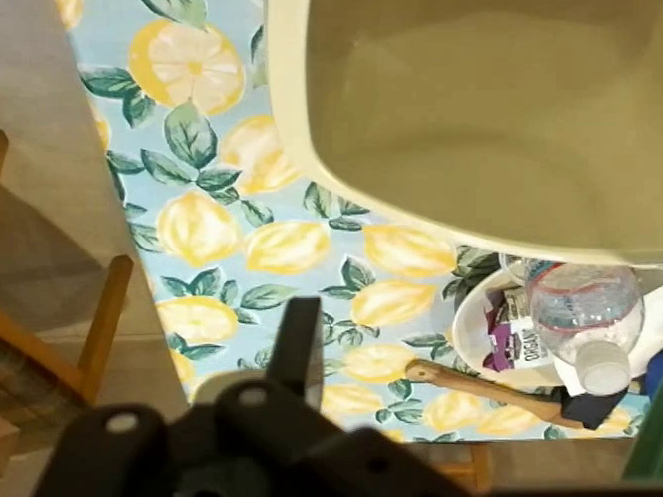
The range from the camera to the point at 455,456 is 1.640 m.
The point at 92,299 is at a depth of 2.012 m.
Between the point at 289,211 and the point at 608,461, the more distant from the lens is the point at 608,461.
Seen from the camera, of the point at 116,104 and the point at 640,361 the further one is the point at 640,361.
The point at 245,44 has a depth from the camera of 0.488 m.
